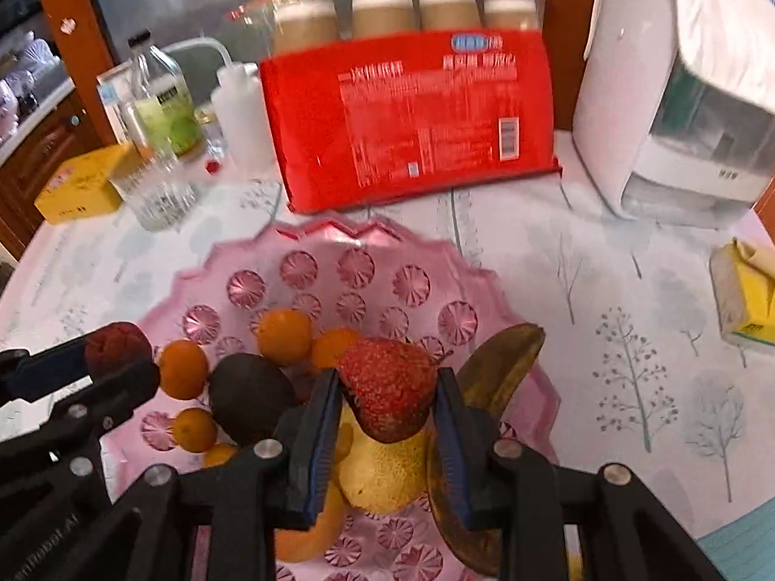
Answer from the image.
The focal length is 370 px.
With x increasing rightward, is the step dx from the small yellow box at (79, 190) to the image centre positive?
yes

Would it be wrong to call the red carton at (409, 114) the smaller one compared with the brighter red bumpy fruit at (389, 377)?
yes

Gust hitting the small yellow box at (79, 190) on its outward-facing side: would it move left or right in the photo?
right

